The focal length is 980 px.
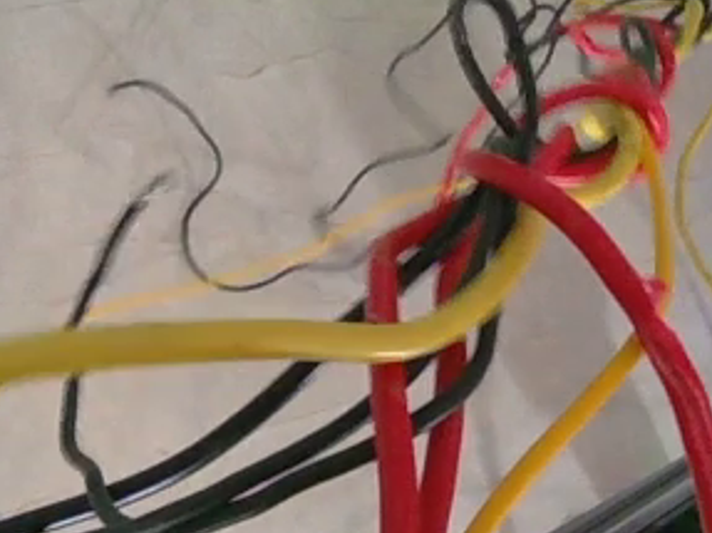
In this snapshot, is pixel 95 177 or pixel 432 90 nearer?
pixel 95 177

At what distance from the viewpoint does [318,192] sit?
0.417 metres

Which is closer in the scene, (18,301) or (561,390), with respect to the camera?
(18,301)

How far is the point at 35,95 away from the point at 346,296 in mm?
149

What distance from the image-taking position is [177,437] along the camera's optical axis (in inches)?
13.91

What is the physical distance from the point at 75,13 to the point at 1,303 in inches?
4.37

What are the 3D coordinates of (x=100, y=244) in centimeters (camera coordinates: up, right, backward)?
(0.8, -9.0, -34.8)

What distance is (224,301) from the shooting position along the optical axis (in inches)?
14.84

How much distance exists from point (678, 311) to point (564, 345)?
0.119 m

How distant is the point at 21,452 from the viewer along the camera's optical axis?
0.317m

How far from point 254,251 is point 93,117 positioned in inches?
3.16

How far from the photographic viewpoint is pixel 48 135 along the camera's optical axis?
1.124 ft

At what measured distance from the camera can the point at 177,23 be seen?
1.267 ft

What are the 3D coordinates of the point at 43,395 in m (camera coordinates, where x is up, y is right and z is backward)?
(-0.043, -0.103, -0.325)

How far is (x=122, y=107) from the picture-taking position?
1.193 feet

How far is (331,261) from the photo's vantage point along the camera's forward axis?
41.4 cm

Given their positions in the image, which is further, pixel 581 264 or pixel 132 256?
pixel 581 264
